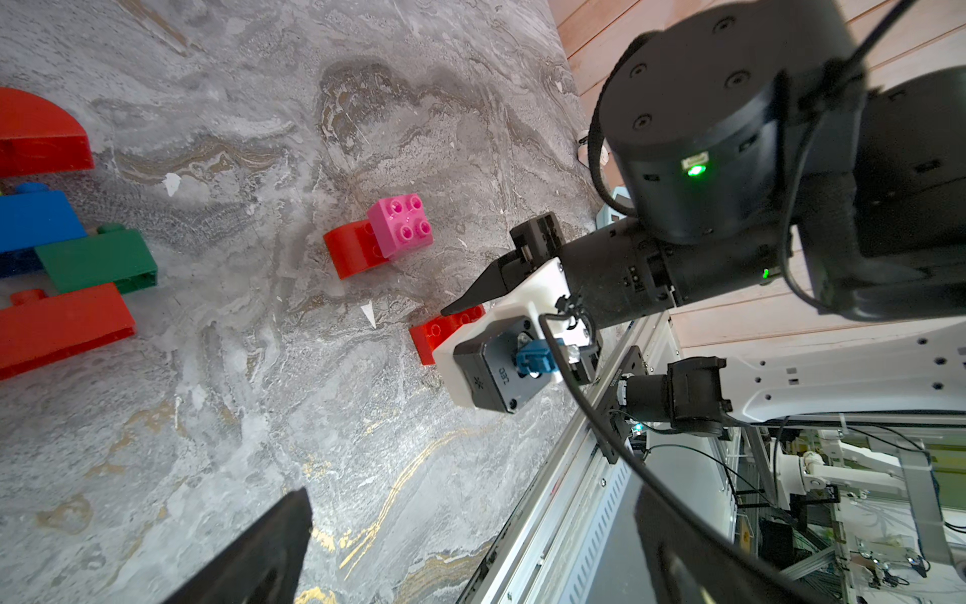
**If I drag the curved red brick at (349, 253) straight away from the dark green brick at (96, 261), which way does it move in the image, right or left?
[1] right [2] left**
1

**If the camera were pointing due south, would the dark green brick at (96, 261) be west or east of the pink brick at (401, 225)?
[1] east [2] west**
1

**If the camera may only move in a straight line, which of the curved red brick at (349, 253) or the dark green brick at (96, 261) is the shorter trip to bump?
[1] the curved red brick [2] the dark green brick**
2

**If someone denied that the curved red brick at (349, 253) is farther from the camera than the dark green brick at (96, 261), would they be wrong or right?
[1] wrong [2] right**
1

